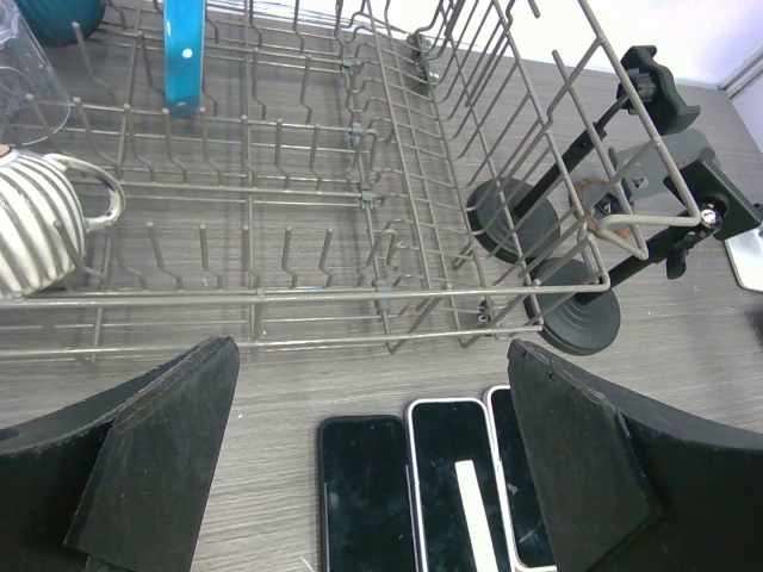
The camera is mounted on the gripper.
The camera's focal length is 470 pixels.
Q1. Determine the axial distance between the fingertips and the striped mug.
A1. 0.123 m

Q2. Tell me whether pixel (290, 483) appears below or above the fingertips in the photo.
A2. Below

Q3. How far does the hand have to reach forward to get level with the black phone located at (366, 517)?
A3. 0.010 m

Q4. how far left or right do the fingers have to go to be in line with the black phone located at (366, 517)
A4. Left by 0.009 m

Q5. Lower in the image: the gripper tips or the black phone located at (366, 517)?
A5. The black phone located at (366, 517)

